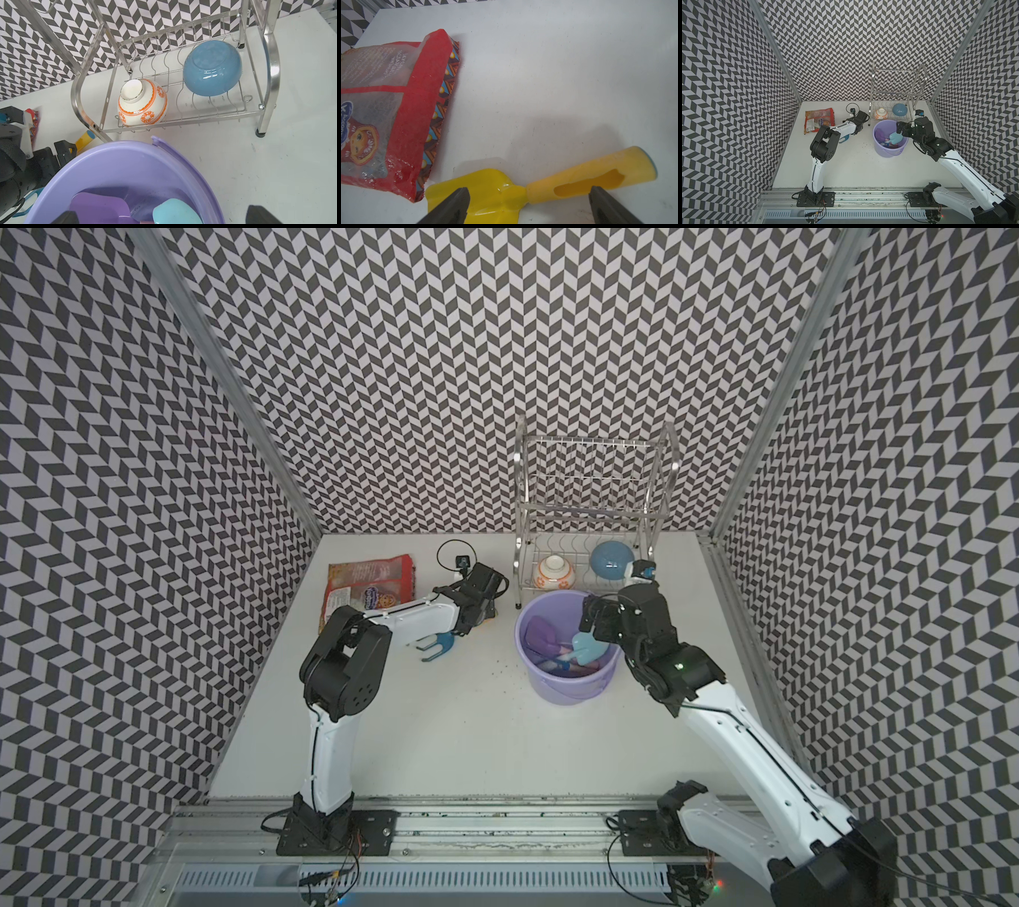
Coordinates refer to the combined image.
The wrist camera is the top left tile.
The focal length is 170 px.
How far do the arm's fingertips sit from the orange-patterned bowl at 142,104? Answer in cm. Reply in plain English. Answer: Measured from the fingertips, the orange-patterned bowl at 142,104 is 23.6 cm away.
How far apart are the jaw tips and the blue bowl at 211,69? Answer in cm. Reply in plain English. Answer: Straight-line range from the fingertips to the blue bowl at 211,69: 27.2 cm.
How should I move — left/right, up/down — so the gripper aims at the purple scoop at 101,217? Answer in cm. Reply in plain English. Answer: You point straight at the purple scoop at 101,217 after moving 6.9 cm to the left and 13.2 cm down.
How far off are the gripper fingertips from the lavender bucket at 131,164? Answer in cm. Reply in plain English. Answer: The Euclidean distance from the gripper fingertips to the lavender bucket at 131,164 is 13.2 cm.
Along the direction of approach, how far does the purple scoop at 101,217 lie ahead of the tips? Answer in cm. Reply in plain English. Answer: Along the tool axis, the purple scoop at 101,217 sits beyond the tool tip by 9.1 cm.
